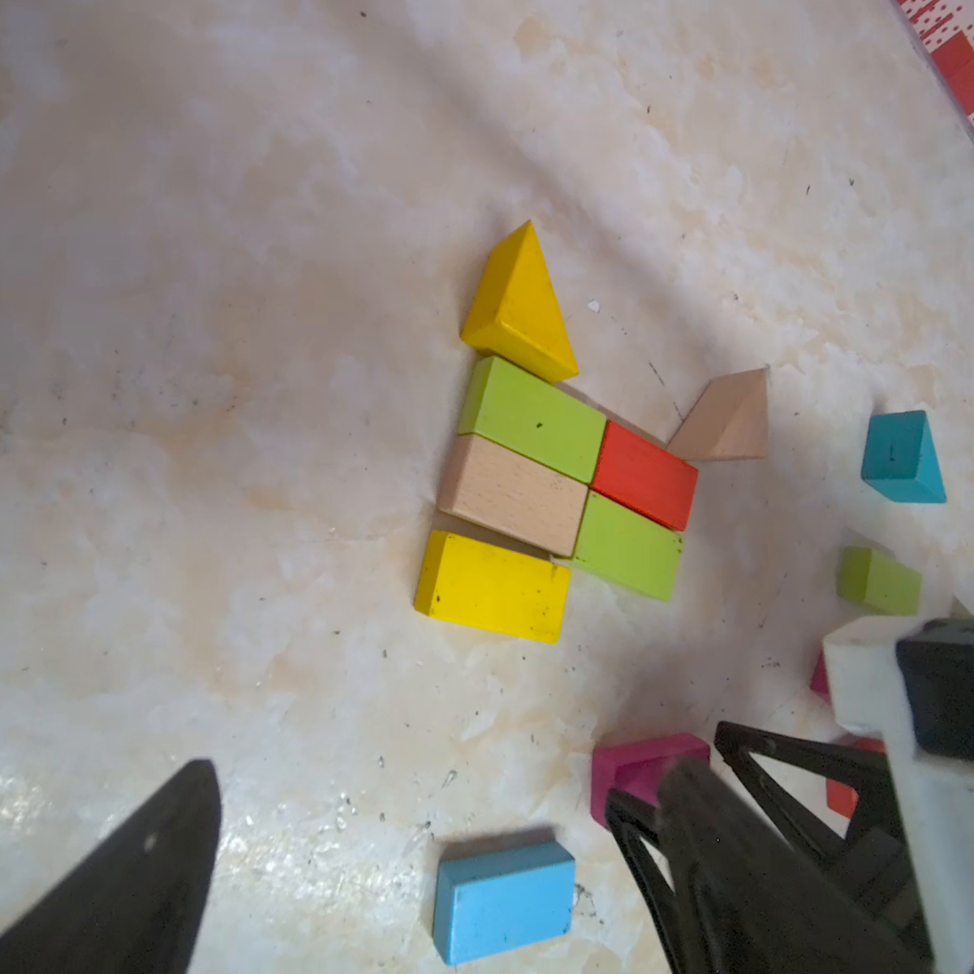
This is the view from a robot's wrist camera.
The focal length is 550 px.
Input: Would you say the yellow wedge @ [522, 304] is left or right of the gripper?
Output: Right.
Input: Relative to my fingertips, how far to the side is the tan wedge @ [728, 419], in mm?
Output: Right by 133 millimeters.
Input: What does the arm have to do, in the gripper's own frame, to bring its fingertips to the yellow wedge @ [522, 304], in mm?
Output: Right by 30 millimeters, then up by 51 millimeters, then forward by 145 millimeters.
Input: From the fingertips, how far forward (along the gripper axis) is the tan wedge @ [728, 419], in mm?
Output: About 176 millimeters.
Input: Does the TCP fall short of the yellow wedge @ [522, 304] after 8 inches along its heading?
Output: No.
